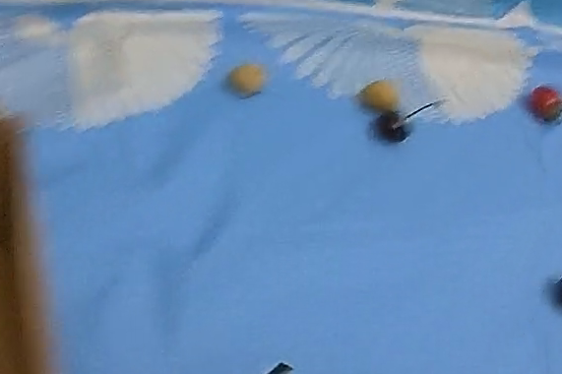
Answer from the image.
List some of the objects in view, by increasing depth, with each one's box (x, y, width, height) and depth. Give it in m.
- dark round fruit: [372, 111, 38, 32]; 0.538 m
- yellow fruit: [358, 80, 43, 33]; 0.548 m
- yellow fruit: [226, 63, 41, 34]; 0.552 m

